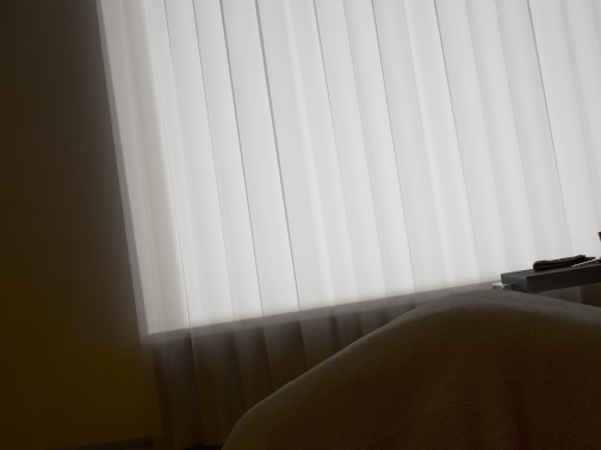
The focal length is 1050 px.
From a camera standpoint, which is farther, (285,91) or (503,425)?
(285,91)

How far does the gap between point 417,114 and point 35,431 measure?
1909 millimetres

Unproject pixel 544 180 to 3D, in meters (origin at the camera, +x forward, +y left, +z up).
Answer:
(3.68, -0.86, 0.16)

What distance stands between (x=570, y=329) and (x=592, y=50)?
6.67ft

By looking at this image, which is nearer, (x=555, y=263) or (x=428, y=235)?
(x=555, y=263)

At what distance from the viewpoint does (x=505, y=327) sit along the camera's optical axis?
6.22 ft

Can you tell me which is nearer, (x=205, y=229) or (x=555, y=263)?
(x=555, y=263)

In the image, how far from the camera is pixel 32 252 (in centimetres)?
418

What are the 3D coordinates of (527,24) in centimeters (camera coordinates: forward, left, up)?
(368, -81, 72)

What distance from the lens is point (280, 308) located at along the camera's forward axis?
3885 millimetres

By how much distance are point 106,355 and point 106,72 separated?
3.55 feet

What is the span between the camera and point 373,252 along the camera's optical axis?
12.5ft

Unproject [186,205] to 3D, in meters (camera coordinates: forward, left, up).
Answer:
(3.96, 0.42, 0.07)

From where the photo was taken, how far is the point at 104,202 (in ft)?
13.5

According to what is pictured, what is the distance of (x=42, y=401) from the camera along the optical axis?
4167mm

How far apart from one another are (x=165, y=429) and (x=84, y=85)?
1.35 m

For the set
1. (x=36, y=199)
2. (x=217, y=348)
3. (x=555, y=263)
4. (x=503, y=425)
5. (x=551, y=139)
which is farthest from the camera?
(x=36, y=199)

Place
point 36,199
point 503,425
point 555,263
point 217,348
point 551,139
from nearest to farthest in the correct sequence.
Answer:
point 503,425 → point 555,263 → point 551,139 → point 217,348 → point 36,199

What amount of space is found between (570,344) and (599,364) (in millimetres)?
61

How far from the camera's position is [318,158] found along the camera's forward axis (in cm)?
385

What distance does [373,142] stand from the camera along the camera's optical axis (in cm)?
380

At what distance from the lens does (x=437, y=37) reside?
3786 mm

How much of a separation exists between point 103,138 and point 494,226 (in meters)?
1.54
